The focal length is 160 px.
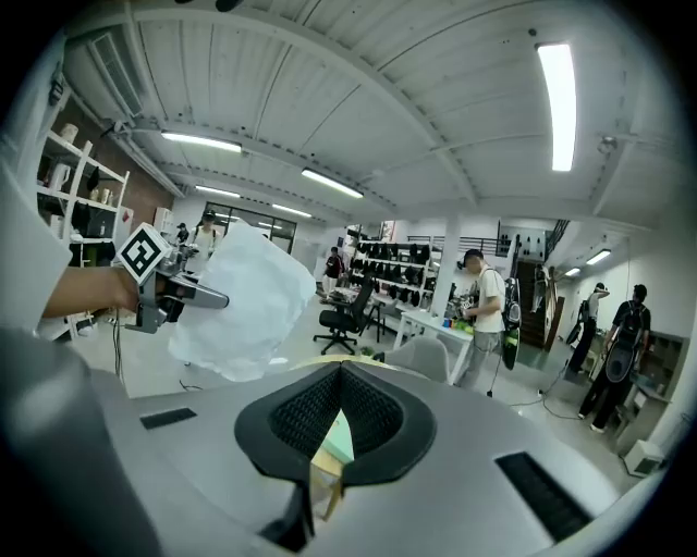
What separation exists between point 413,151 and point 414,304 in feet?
7.73

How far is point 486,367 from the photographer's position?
6.670ft

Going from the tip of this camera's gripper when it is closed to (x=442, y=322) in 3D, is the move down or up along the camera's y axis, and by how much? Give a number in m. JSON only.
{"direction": "down", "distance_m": 0.409}

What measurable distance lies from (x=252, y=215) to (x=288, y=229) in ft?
4.18

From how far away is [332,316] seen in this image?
7.179 ft

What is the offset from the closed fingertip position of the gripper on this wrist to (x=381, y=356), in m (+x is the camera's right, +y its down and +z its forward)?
(0.264, 0.487, 0.987)

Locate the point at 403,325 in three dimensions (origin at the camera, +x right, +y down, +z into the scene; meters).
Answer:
(0.690, 0.545, 1.864)

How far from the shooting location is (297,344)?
7.059 ft

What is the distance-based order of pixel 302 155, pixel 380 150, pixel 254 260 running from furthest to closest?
pixel 302 155 > pixel 380 150 > pixel 254 260

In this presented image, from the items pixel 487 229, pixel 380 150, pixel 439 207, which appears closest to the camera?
pixel 380 150

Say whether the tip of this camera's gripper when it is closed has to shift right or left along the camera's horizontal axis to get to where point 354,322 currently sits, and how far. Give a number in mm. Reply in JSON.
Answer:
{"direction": "right", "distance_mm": 125}

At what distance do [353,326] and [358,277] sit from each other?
1.94 m

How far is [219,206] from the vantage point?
14.495 feet

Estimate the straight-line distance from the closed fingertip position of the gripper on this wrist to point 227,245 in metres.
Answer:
0.28

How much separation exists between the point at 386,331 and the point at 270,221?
15.638ft

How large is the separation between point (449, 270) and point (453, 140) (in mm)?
2126

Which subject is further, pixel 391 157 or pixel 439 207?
pixel 439 207

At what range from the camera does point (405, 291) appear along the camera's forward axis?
292.4cm

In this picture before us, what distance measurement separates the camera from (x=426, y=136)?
1291 millimetres

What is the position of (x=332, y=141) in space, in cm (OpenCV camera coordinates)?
(-18.1, -197.1, 193.9)

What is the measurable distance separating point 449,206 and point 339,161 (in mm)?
2243

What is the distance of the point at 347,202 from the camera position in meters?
4.17

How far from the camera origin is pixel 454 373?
130.2 centimetres

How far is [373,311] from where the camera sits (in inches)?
105.91

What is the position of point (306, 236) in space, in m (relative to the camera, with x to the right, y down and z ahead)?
(-1.265, -1.420, 5.190)

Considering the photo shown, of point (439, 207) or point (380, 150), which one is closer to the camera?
point (380, 150)

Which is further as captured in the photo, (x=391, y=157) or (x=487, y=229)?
(x=487, y=229)
